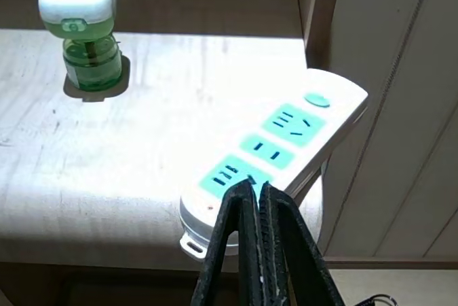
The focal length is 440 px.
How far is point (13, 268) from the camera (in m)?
0.831
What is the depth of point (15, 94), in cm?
35.4
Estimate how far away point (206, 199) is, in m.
0.248
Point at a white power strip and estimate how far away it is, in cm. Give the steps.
Pixel: (279, 154)
Endpoints: (242, 138), (296, 192)
Size in pixels = sqrt((296 - 242)^2 + (192 - 138)^2) = 76 px
Physical size: about 4.8 cm
Distance = focal length * physical size / size in pixels = 440 * 4.8 / 76 = 27.8 cm
